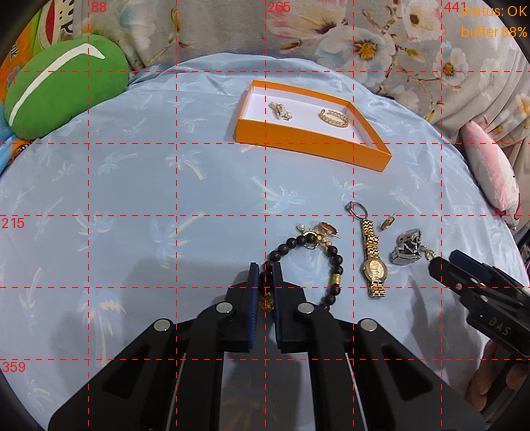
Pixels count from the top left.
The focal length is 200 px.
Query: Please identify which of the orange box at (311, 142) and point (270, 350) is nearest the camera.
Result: point (270, 350)
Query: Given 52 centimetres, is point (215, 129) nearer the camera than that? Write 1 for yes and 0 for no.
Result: 1
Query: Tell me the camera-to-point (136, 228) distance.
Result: about 13.4 centimetres
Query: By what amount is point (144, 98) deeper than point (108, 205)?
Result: about 13.8 centimetres
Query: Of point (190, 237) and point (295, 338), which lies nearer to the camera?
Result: point (295, 338)
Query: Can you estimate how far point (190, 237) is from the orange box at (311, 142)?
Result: about 17.2 centimetres
